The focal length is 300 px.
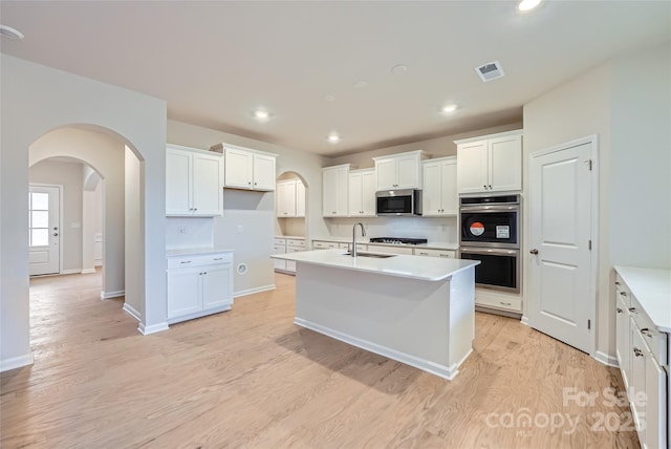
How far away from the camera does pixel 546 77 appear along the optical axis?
2955mm

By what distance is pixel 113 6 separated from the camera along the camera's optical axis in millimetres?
1977

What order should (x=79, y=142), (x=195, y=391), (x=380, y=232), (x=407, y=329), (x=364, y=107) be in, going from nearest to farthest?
(x=195, y=391) < (x=407, y=329) < (x=364, y=107) < (x=79, y=142) < (x=380, y=232)

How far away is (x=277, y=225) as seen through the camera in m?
7.76

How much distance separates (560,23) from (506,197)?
212 centimetres

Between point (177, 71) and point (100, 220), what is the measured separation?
7218 millimetres

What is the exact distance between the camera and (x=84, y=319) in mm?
3852

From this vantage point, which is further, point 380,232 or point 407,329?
point 380,232

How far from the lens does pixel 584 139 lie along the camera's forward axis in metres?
2.86

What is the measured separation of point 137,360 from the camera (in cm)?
276

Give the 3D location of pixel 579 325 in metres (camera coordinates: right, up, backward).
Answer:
(2.40, -0.99, -2.94)

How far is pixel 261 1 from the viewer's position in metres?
1.92

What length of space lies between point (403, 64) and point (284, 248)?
5.12 metres

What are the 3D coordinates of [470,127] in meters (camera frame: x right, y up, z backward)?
(2.06, 1.48, -4.57)

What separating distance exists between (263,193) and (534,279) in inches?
167

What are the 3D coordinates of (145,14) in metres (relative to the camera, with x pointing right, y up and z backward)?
(-1.30, 1.44, -2.05)

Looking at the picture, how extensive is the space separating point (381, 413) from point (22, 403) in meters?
2.52

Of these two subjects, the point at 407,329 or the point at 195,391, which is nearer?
the point at 195,391

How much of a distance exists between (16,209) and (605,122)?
526cm

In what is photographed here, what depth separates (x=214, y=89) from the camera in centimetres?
326

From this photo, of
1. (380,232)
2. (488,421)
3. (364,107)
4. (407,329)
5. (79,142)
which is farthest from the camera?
(380,232)

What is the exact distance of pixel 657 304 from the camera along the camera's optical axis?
151 cm
